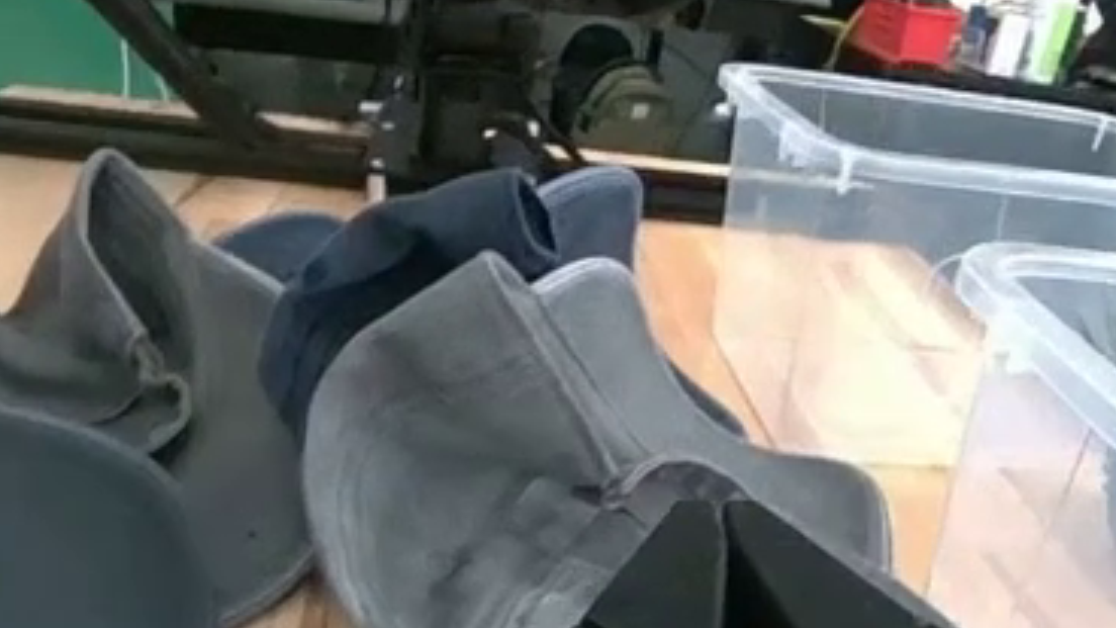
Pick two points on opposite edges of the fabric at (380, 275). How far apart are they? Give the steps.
Actual span ≈ 13.4 cm
Opposite edges: (267, 336), (578, 170)
Span in the image = √((578 - 267)² + (336 - 170)²) = 353 px
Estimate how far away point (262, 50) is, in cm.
103.8
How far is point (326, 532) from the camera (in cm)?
26.6
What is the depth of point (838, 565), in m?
0.086
